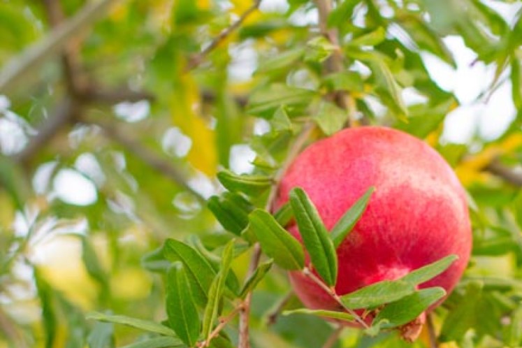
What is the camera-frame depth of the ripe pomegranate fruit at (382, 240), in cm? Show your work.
Edges: (275, 208), (468, 208)
Real size across the line of sight ≈ 7.9 cm
Size in the image = 468 − 275 = 193 px
Focal length ≈ 2690 px
Depth = focal length × real size ÷ size in the image = 2690 × 7.9 ÷ 193 = 110.1 cm
